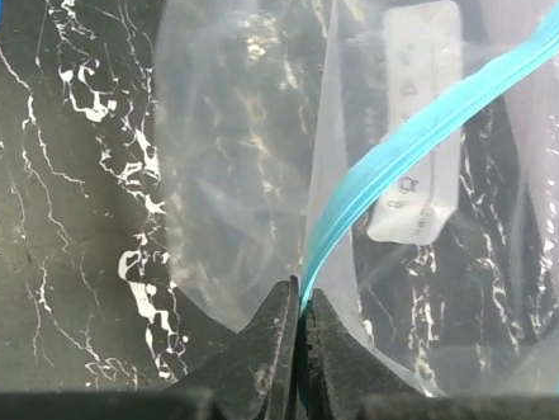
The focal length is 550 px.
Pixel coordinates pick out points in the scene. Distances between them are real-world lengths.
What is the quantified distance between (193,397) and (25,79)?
378mm

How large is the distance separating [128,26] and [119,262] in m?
0.176

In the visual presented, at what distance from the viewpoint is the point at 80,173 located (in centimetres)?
37.5

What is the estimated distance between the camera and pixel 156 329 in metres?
0.383

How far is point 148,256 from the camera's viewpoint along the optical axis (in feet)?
1.280

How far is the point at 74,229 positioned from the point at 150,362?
0.337 ft

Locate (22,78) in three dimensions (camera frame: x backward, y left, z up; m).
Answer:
(-0.366, 0.166, 0.085)

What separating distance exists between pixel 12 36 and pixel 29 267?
15.1cm

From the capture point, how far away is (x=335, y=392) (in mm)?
77

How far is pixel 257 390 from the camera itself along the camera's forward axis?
0.079 metres

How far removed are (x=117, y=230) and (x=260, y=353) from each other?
1.003 feet

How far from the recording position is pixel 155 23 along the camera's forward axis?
1.414 ft

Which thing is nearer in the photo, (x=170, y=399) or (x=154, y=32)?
(x=170, y=399)

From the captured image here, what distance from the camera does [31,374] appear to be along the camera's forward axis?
33.3 centimetres

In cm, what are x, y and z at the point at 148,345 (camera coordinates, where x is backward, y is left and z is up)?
(-37.7, 8.9, -9.3)

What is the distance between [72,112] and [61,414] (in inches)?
14.83

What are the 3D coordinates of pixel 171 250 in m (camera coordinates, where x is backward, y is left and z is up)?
(-0.400, 0.077, -0.030)

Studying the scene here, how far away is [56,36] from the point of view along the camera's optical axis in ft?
1.261

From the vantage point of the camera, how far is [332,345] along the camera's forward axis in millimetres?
99
